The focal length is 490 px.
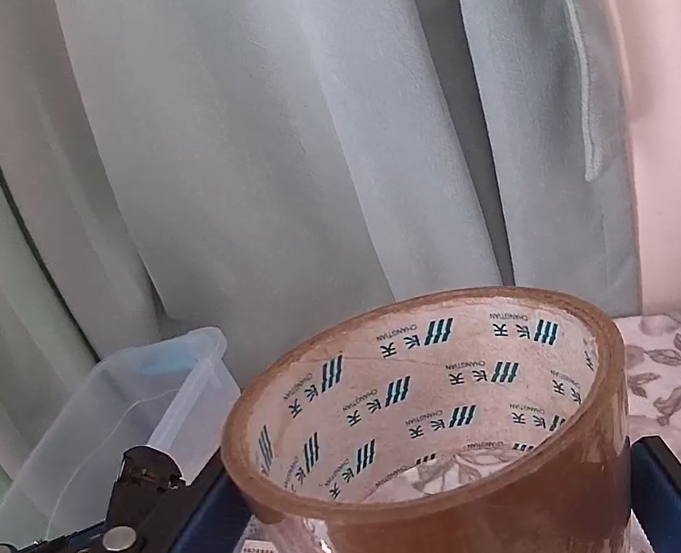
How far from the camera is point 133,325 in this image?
545 millimetres

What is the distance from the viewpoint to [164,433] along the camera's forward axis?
0.329m

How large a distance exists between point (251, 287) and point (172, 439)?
0.675ft

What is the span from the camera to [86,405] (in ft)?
1.539

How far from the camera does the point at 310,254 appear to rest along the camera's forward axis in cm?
47.3

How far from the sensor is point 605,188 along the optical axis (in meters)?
0.376

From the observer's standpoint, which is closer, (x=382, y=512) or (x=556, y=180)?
(x=382, y=512)

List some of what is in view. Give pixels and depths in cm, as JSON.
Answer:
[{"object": "container", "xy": [129, 415], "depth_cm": 51.6}]

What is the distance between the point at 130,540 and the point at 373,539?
0.150 ft

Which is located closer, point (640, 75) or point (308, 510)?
point (308, 510)

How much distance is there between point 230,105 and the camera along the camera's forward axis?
1.304 ft

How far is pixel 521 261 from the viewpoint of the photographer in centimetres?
42.0

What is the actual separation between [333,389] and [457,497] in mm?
68

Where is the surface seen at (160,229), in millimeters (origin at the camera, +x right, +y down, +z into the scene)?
(-185, -48, 474)

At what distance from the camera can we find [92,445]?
0.462 meters

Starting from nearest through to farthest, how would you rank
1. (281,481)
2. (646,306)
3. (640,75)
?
(281,481), (640,75), (646,306)

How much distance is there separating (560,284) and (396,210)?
0.175 m

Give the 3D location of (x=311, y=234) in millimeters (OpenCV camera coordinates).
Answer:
(-27, -39, 460)
